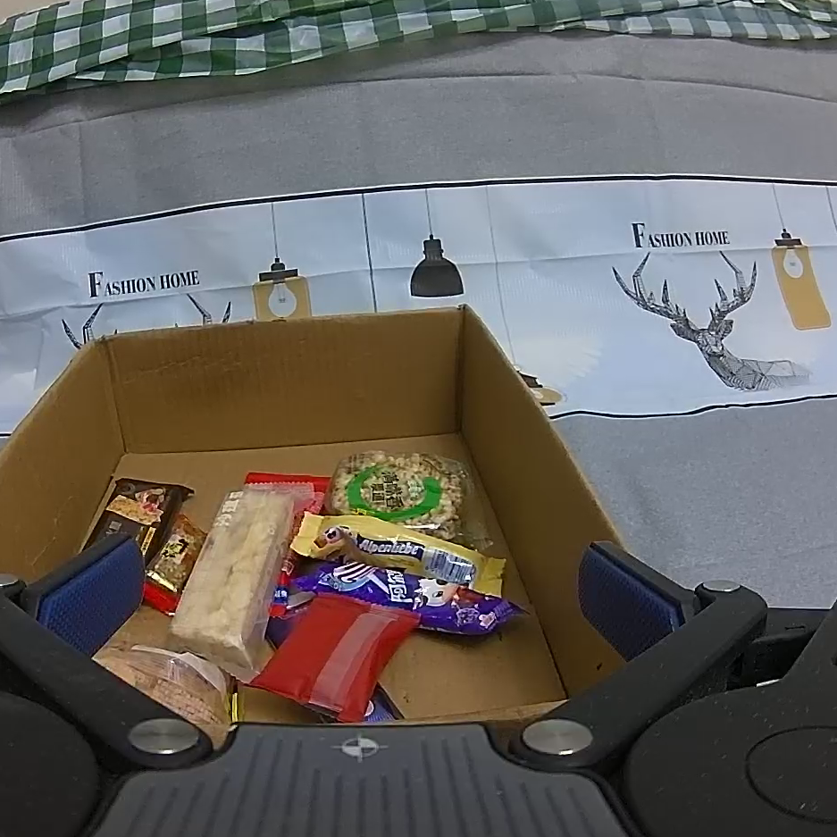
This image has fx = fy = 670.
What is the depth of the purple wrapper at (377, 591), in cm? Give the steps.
Actual size: about 10.7 cm
Edge pixels: (302, 575), (505, 620)
Size in the image = sqrt((505 - 302)^2 + (620 - 575)^2) = 208 px
Distance from the camera = focal length * actual size / size in the image = 670 * 10.7 / 208 = 34.5 cm
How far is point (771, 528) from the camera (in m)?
0.401
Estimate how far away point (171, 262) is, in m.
0.706
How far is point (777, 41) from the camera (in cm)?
67.8
